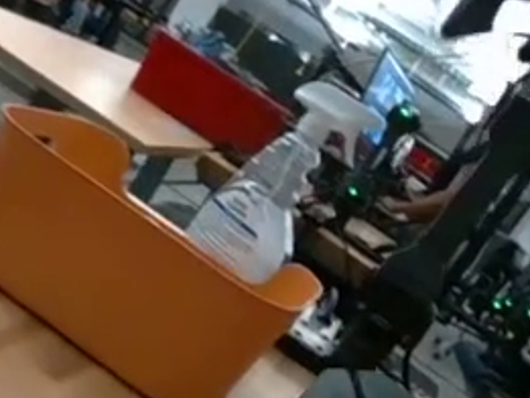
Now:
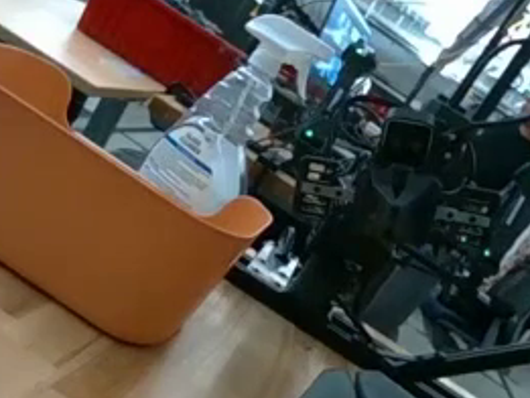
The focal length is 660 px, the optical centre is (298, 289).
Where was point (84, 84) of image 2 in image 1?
[135, 143]
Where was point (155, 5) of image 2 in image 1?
[206, 68]
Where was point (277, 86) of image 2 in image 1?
[323, 148]
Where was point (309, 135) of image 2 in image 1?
[353, 193]
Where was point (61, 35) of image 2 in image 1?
[116, 94]
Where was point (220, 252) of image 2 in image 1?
[267, 322]
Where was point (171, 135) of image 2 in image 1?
[219, 197]
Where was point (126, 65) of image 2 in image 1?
[177, 124]
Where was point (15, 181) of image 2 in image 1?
[66, 246]
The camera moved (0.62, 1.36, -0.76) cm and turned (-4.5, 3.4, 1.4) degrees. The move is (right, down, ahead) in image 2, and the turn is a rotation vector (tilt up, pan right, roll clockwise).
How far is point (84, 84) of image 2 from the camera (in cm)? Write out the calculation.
Match in image 1: (135, 143)
Lens distortion: small
Corrected for the turn = (135, 143) rotated by (4.5, -3.4, -1.4) degrees = (85, 89)
Shift in y = 89 - 84 = 5 px, too small to triangulate
Depth ≈ 140.9 cm
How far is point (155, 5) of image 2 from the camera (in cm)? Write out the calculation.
Match in image 1: (206, 68)
Lens distortion: small
Corrected for the turn = (206, 68) rotated by (4.5, -3.4, -1.4) degrees = (156, 9)
Shift in y = 9 - 5 = 4 px, too small to triangulate
Depth ≈ 197.3 cm
